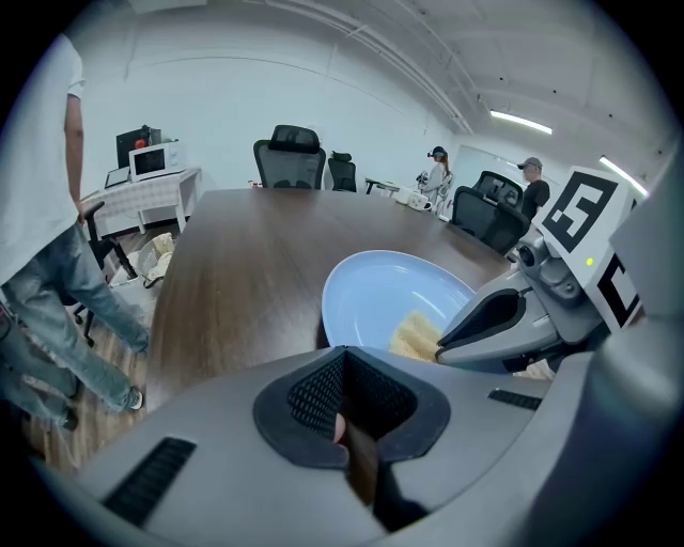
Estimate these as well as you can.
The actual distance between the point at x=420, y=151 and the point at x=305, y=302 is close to 504.5 centimeters.
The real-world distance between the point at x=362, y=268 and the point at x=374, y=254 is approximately 3.3 centimeters.
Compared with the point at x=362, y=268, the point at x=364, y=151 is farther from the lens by 265.0 centimeters.
